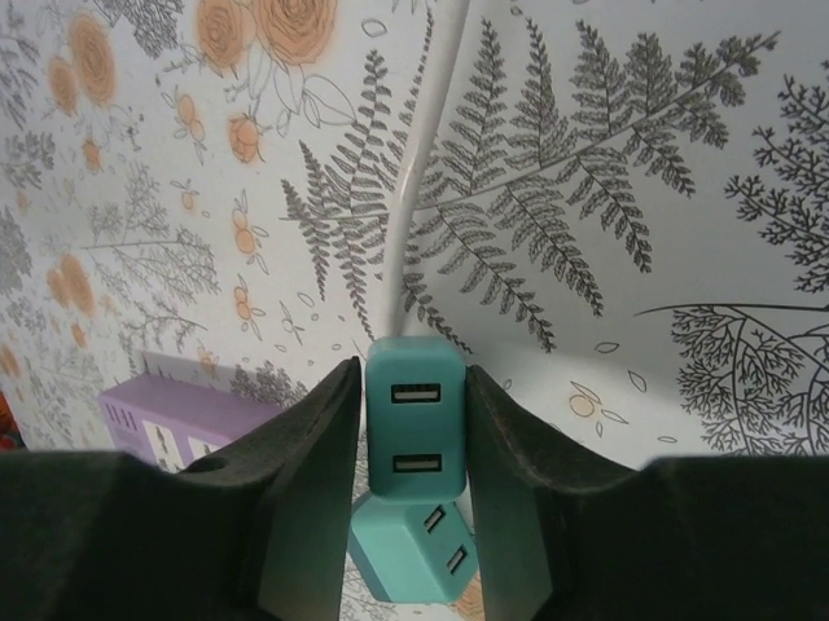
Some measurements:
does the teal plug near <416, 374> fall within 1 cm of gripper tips no
